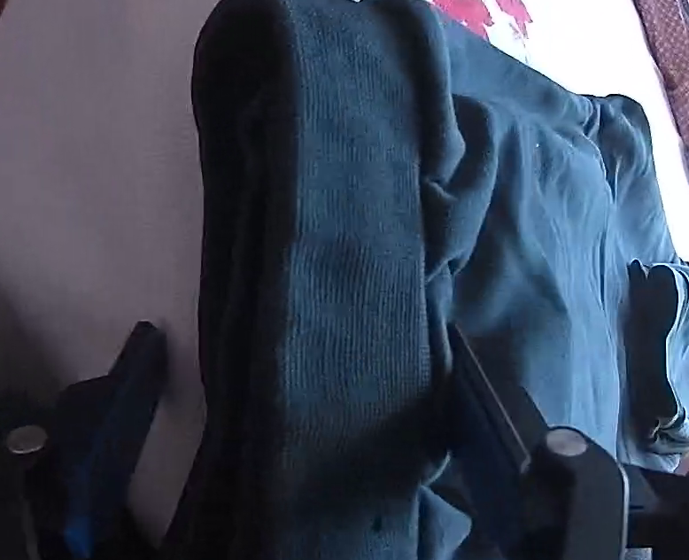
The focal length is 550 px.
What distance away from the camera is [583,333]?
8.17 inches

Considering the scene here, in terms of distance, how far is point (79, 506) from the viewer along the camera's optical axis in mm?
66

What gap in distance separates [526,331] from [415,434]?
0.066m

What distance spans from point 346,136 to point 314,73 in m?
0.011

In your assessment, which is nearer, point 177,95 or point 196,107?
point 196,107

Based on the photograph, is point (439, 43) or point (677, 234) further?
point (677, 234)

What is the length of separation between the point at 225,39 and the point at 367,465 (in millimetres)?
72

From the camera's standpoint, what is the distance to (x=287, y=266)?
7.7 centimetres

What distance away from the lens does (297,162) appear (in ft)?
0.252

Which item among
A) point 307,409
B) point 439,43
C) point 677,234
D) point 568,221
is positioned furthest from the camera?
point 677,234

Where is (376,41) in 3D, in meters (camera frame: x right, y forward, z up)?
(0.006, 0.090, 0.042)

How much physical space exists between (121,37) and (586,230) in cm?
19.5

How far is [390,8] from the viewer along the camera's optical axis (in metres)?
0.096

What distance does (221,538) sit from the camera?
3.21 inches

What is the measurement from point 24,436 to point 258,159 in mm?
57

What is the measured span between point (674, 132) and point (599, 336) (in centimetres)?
83.1

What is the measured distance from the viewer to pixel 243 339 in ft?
0.266

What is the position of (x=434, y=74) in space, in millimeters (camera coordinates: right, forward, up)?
(17, 96, 38)

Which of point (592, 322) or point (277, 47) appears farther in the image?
point (592, 322)

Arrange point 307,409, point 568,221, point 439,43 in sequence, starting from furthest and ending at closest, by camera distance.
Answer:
point 568,221 → point 439,43 → point 307,409

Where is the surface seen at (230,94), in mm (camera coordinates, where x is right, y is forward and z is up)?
(-19, 85, 30)

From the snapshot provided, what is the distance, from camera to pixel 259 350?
7.7 cm

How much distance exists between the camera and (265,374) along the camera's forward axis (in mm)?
76
